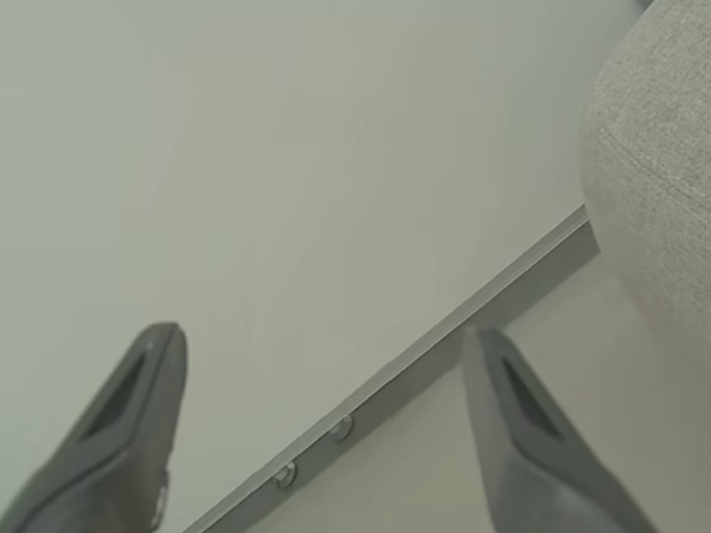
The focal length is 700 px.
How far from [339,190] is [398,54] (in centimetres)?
13.7

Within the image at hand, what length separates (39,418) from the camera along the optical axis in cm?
74.3

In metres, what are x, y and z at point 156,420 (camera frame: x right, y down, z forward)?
(-0.027, 0.021, 0.091)

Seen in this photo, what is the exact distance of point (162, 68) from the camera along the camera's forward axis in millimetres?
594

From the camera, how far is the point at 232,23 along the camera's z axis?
23.19 inches

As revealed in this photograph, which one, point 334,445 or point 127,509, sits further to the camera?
point 334,445

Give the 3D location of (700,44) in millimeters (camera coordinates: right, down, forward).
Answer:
(155, -100, 327)

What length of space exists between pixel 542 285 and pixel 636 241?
0.461 m

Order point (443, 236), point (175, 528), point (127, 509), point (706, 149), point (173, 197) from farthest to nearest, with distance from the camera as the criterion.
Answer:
point (175, 528) > point (443, 236) > point (173, 197) > point (706, 149) > point (127, 509)

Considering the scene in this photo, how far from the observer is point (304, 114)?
2.093 ft

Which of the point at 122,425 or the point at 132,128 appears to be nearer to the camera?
the point at 122,425

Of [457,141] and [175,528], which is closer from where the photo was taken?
[457,141]

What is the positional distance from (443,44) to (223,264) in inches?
11.59

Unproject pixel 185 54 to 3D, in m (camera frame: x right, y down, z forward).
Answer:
(-0.146, -0.182, 0.594)

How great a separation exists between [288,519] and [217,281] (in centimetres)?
35.4

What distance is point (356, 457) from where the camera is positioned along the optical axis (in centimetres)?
85.4

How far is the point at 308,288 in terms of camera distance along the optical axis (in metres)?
0.727

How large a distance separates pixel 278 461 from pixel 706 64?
663mm

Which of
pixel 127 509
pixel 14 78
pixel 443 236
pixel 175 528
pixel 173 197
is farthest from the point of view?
pixel 175 528

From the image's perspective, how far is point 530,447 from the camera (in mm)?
84

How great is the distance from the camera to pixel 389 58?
62.8cm

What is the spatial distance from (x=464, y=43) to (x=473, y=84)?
0.039 m

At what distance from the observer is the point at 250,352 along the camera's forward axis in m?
0.753
